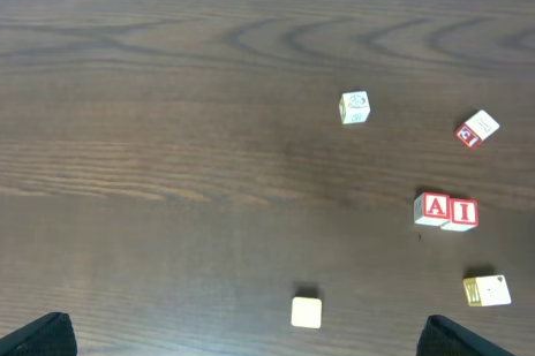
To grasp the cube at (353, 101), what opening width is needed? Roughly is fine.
0.03 m

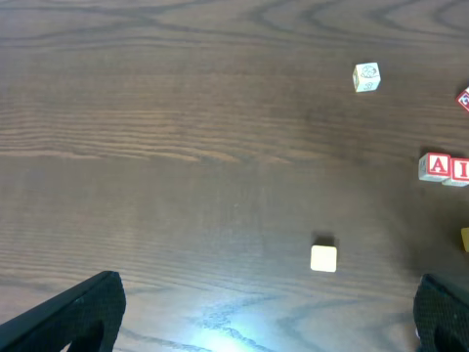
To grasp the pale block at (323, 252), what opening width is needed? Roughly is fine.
0.03 m

